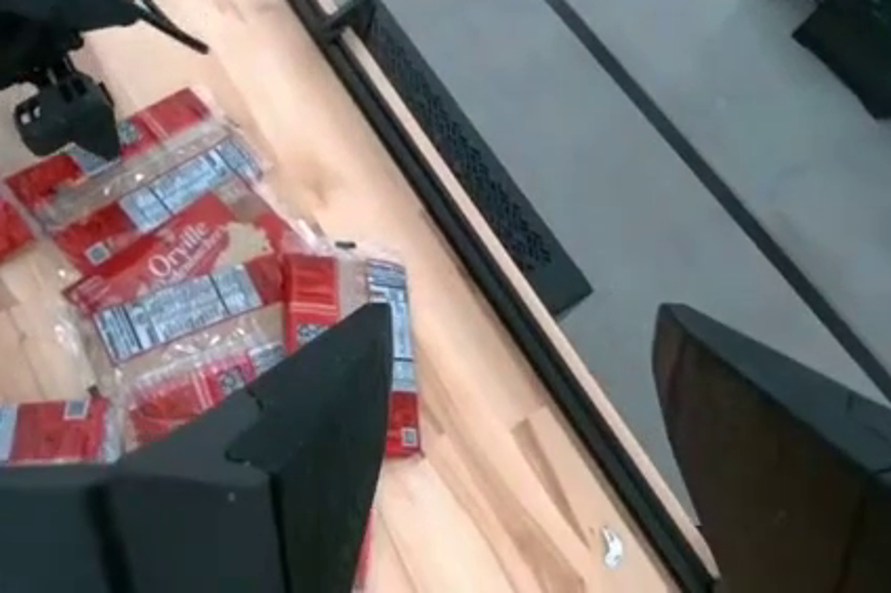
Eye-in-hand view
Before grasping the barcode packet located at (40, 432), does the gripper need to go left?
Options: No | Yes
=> Yes
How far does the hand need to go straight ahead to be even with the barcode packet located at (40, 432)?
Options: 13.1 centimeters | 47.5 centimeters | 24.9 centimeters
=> 24.9 centimeters
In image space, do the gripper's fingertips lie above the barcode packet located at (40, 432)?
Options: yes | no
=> yes
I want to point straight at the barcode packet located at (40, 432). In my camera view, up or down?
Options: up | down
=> down
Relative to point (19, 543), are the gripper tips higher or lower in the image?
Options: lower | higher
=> higher
